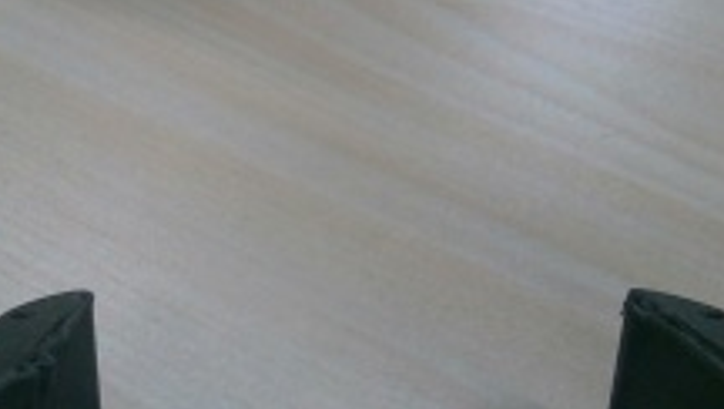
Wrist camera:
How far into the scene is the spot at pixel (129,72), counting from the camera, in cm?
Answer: 15.5 cm.
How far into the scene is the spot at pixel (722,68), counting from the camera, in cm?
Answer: 16.6 cm.
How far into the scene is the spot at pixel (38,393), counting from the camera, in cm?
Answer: 7.1 cm.
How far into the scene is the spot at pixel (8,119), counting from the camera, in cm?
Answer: 14.6 cm.
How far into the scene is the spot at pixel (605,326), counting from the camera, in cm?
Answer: 12.8 cm.
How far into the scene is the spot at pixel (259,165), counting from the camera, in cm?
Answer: 14.3 cm.
